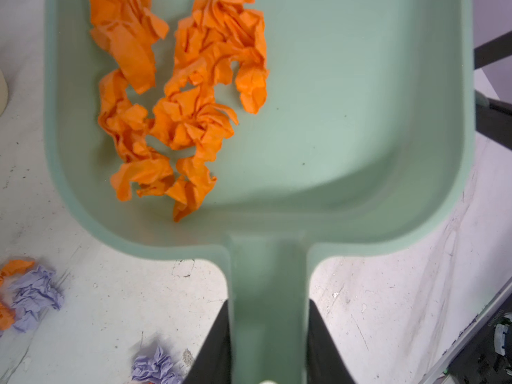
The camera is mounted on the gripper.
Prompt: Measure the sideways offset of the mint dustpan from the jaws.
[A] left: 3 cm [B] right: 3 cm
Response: [B]

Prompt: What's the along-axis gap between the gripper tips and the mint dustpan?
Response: 3 cm

